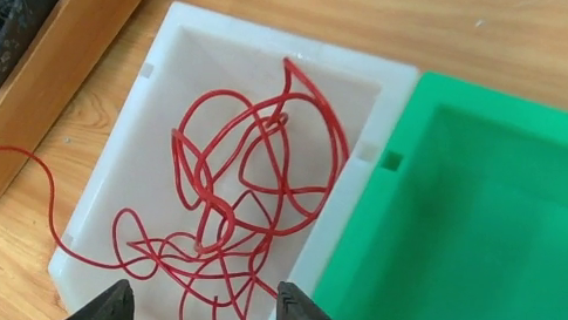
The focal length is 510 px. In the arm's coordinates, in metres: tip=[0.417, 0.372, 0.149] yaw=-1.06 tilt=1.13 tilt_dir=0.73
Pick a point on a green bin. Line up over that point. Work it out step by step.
Green bin: at (554, 243)
Where the gripper would land: (316, 315)
Gap right in the image ≈ 0.109 m
Gap up in the image ≈ 0.029 m
Image right, in the arm's axes = (cos(yaw), sin(yaw)) = (cos(-1.06), sin(-1.06)) = (0.489, -0.872)
Image up, in the arm's axes = (-sin(yaw), cos(yaw)) = (0.872, 0.489)
Move = gap right × image right + gap up × image up = 0.109 × (0.489, -0.872) + 0.029 × (0.872, 0.489) = (0.079, -0.081) m
New position = tip + move = (0.417, 0.372) + (0.079, -0.081) = (0.496, 0.291) m
Length of the move = √(0.079² + (-0.081)²) = 0.113 m
Lined up already (within 0.02 m)? 0.113 ≥ 0.02, so no
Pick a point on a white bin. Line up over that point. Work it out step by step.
White bin: at (285, 42)
Where the gripper would land: (316, 315)
Gap right in the image ≈ 0.013 m (measured in the arm's xy plane; from this camera angle, the point appears left of the landing spot)
Gap up in the image ≈ 0.106 m
Image right, in the arm's axes = (cos(yaw), sin(yaw)) = (cos(-1.06), sin(-1.06)) = (0.489, -0.872)
Image up, in the arm's axes = (-sin(yaw), cos(yaw)) = (0.872, 0.489)
Move = gap right × image right + gap up × image up = 0.013 × (0.489, -0.872) + 0.106 × (0.872, 0.489) = (0.099, 0.040) m
New position = tip + move = (0.417, 0.372) + (0.099, 0.040) = (0.516, 0.412) m
Length of the move = √(0.099² + 0.040²) = 0.107 m
Lined up already (within 0.02 m)? 0.107 ≥ 0.02, so no
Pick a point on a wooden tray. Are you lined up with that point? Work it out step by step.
Wooden tray: at (74, 33)
Where the gripper would land: (316, 315)
Gap right in the image ≈ -0.136 m
Gap up in the image ≈ 0.173 m
Image right, in the arm's axes = (cos(yaw), sin(yaw)) = (cos(-1.06), sin(-1.06)) = (0.489, -0.872)
Image up, in the arm's axes = (-sin(yaw), cos(yaw)) = (0.872, 0.489)
Move = gap right × image right + gap up × image up = -0.136 × (0.489, -0.872) + 0.173 × (0.872, 0.489) = (0.084, 0.203) m
New position = tip + move = (0.417, 0.372) + (0.084, 0.203) = (0.501, 0.575) m
Length of the move = √(0.084² + 0.203²) = 0.220 m
Lined up (within 0.02 m)? 0.220 ≥ 0.02, so no
